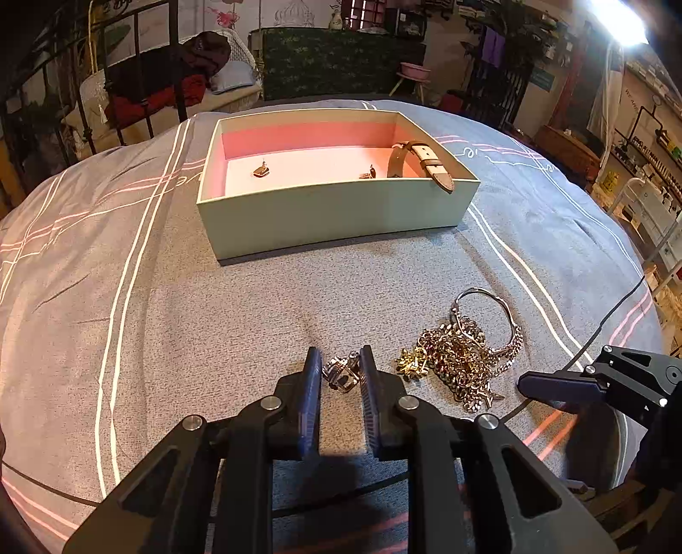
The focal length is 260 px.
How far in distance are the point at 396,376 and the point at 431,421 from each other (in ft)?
0.09

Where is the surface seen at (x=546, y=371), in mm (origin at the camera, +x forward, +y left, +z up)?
(127, -137, -56)

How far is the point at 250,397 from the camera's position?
11.2 cm

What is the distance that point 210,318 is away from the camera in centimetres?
13.6

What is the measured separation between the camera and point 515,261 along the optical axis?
0.19 metres

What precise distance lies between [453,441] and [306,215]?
14.1 centimetres

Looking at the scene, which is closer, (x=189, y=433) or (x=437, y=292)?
(x=189, y=433)

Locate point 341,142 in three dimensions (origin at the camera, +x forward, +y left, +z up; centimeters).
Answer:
(26.4, -0.1, 16.4)

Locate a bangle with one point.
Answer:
[465, 350]

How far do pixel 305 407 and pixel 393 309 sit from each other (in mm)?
87

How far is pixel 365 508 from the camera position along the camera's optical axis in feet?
0.27

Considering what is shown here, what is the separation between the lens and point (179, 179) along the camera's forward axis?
0.748 feet

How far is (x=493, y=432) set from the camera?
0.06m

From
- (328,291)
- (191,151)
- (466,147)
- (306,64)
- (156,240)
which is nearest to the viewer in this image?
(328,291)

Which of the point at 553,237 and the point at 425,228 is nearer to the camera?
the point at 425,228

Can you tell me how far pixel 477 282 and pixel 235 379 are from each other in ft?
0.55

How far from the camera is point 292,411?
0.257 feet

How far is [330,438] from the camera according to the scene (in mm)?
103

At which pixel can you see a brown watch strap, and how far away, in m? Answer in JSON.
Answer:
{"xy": [426, 160], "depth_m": 0.160}
